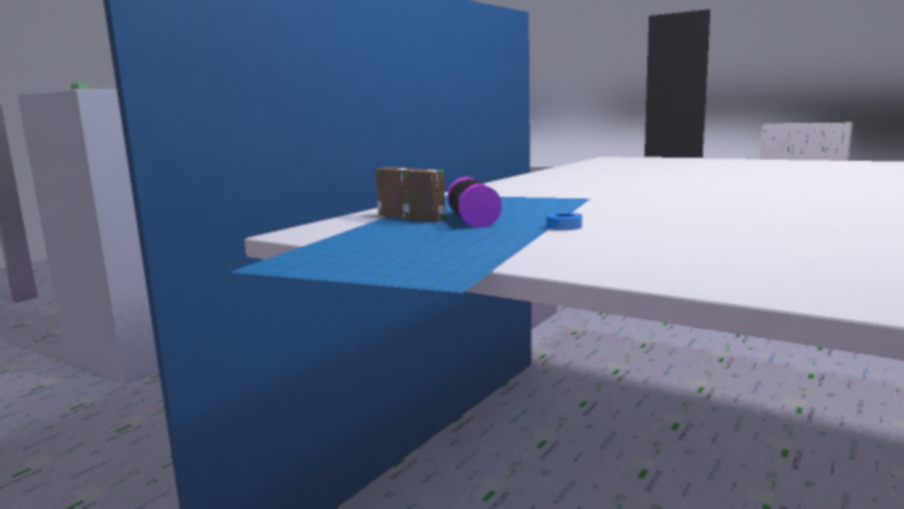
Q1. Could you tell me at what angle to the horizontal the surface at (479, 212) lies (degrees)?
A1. 90

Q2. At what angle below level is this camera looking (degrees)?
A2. 13

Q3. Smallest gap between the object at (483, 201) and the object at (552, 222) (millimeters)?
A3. 71

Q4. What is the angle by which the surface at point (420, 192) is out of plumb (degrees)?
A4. 0

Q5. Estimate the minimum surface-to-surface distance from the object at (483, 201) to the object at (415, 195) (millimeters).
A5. 8

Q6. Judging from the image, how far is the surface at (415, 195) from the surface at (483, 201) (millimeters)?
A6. 141

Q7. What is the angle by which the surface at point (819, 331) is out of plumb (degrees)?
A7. 0

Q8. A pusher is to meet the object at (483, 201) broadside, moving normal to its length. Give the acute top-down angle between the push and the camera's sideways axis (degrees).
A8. 10

